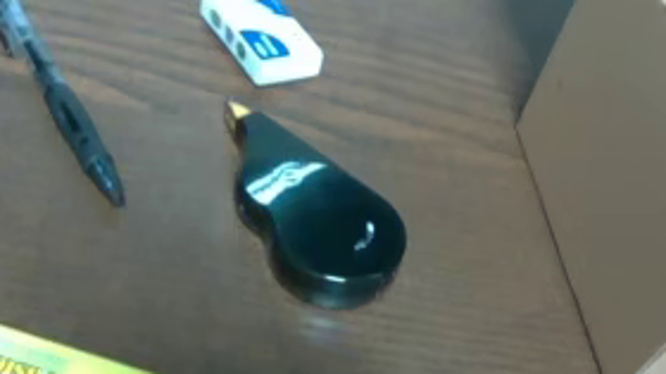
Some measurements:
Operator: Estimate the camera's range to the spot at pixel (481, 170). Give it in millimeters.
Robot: 320 mm
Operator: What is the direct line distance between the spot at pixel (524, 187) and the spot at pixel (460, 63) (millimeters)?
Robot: 77 mm
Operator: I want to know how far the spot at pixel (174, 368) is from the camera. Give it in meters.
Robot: 0.233 m
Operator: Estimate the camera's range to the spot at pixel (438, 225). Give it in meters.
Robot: 0.294 m
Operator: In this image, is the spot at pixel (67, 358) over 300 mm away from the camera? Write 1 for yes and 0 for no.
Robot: 0
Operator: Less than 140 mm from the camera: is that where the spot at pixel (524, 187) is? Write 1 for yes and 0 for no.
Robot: 0
